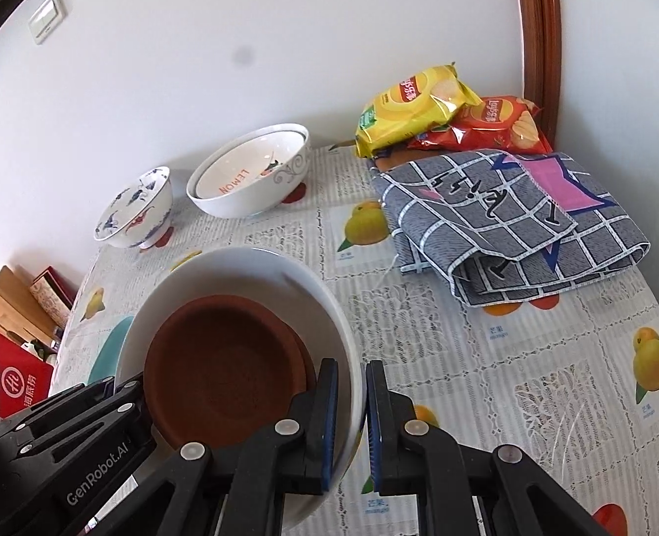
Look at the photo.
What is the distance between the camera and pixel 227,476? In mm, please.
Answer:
About 60 mm.
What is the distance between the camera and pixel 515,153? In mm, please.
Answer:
About 316 mm.
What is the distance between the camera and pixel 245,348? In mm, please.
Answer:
About 121 mm.
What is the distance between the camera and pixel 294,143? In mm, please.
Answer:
About 440 mm.
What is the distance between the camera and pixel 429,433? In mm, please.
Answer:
About 69 mm.
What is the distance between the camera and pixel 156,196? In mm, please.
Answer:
About 409 mm.
